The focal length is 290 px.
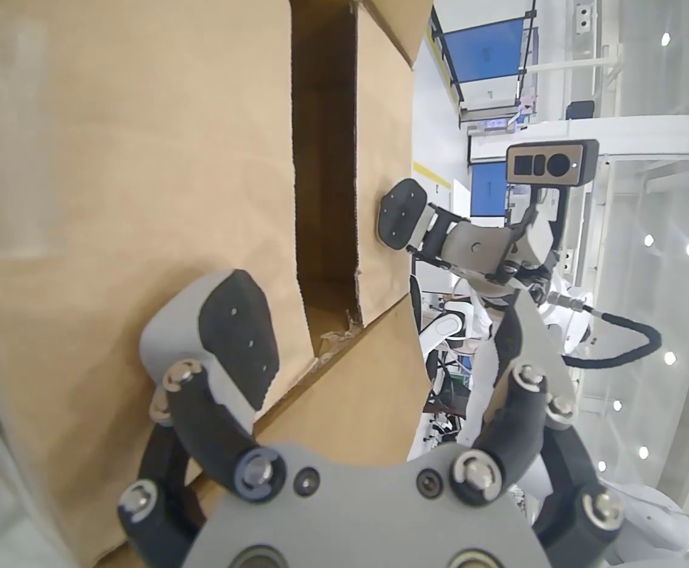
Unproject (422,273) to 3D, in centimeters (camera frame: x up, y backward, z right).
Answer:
(12.3, -327.6, 89.6)

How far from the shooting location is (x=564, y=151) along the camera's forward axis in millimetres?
211

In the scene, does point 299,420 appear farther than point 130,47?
Yes

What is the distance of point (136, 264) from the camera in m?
0.086

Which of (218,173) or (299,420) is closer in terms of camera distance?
(218,173)

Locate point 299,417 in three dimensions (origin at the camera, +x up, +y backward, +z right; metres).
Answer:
(-0.071, -0.157, -0.024)

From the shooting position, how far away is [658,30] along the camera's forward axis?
3066 millimetres

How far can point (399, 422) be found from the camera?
259 mm

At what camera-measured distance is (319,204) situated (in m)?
0.354

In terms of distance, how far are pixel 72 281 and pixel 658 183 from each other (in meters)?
6.932

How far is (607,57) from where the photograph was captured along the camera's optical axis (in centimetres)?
360.9

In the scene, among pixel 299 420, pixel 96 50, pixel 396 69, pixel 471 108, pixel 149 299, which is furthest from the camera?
pixel 471 108

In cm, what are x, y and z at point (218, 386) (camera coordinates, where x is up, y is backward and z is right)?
(-2.7, -8.0, -3.3)

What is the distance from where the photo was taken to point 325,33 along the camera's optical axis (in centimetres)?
19.4

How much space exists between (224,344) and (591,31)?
6248 mm

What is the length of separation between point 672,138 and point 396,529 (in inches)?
222.90

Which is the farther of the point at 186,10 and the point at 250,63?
the point at 250,63

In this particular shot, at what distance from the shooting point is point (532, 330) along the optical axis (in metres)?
0.092

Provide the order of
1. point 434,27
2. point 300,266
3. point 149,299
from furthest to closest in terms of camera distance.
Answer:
point 434,27 > point 300,266 > point 149,299

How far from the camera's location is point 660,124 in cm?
319.1

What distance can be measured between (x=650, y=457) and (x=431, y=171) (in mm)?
6196

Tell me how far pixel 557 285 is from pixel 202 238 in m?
0.290
